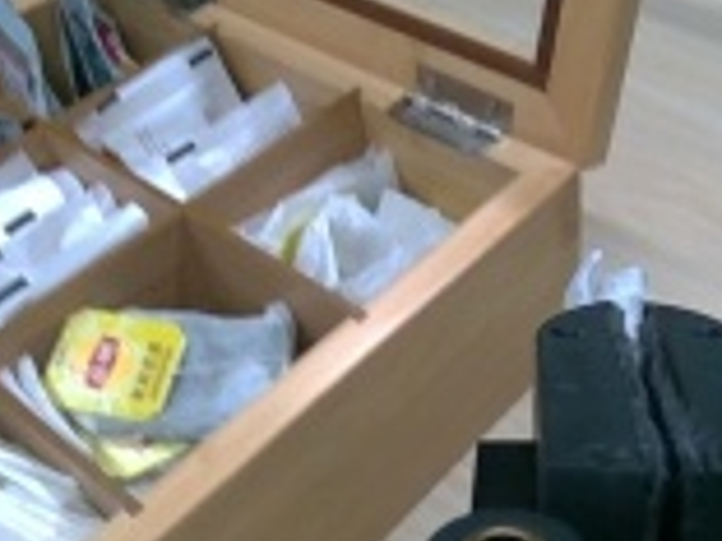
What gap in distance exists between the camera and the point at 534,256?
0.946ft

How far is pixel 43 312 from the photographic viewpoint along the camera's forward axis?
0.909 ft

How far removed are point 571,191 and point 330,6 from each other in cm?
10.8

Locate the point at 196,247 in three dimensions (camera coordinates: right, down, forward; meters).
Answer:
(-0.045, -0.006, 0.300)

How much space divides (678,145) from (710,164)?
0.056 feet

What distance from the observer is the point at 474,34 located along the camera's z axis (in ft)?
1.02

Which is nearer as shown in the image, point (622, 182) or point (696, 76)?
point (622, 182)

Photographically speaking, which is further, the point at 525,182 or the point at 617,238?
the point at 617,238

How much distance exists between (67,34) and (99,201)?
0.08 metres

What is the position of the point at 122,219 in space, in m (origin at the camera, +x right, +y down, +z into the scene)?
(-0.064, -0.014, 0.298)

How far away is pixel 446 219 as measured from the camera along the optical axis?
31.5cm

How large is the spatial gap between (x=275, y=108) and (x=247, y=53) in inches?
1.06

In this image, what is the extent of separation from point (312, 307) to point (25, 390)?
73 mm

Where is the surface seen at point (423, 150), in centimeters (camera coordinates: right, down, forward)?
(2.1, -3.7, 31.6)

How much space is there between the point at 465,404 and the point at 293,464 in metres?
0.07

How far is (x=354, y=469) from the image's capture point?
26.6cm

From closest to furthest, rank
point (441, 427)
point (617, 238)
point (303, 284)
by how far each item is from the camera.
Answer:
point (303, 284), point (441, 427), point (617, 238)

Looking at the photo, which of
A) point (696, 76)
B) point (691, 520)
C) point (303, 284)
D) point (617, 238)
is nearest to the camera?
point (691, 520)

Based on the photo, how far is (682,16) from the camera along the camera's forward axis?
18.61 inches

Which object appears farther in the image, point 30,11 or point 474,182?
point 30,11

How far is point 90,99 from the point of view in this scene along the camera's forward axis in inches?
13.49

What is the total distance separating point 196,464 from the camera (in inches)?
9.09

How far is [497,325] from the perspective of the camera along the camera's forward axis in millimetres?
291
